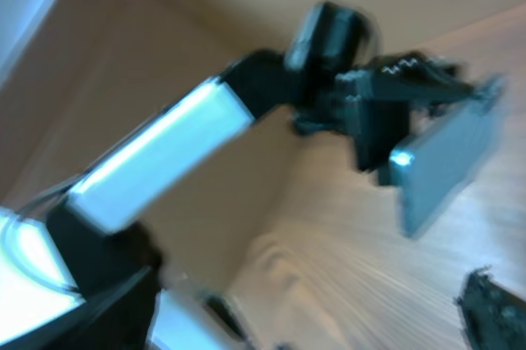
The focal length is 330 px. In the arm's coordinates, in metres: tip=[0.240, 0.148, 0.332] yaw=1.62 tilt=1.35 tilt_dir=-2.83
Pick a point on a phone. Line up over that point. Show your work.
Phone: at (436, 159)
Spot straight below the gripper: below the picture
Offset right in the picture ≈ 0.013 m
Offset up in the picture ≈ 0.111 m
Picture right, in the arm's axes = (cos(yaw), sin(yaw)) = (cos(1.62), sin(1.62)) = (-0.049, 0.999)
Picture up, in the arm's axes = (-sin(yaw), cos(yaw)) = (-0.999, -0.049)
Move = offset right * picture right + offset up * picture up = 0.013 * (-0.049, 0.999) + 0.111 * (-0.999, -0.049) = (-0.112, 0.008) m
New position = tip + move = (0.240, 0.148) + (-0.112, 0.008) = (0.128, 0.156) m
Distance to move = sqrt((-0.112)^2 + 0.008^2) = 0.112 m
Lined up already (within 0.02 m)? 0.112 >= 0.02, so no
